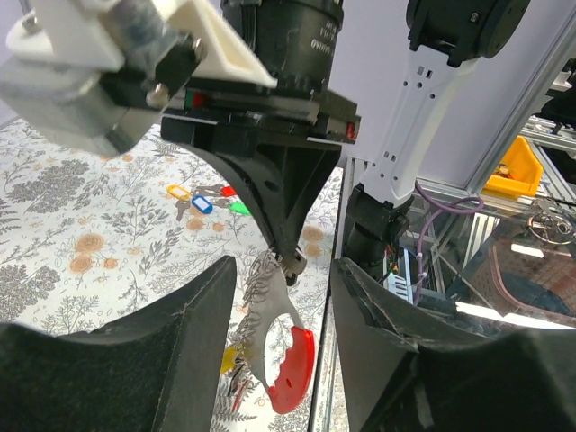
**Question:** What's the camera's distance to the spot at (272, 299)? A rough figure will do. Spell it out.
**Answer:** two hundred forty-six millimetres

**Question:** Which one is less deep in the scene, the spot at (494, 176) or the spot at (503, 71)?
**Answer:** the spot at (503, 71)

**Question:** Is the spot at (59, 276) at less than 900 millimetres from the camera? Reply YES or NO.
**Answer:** YES

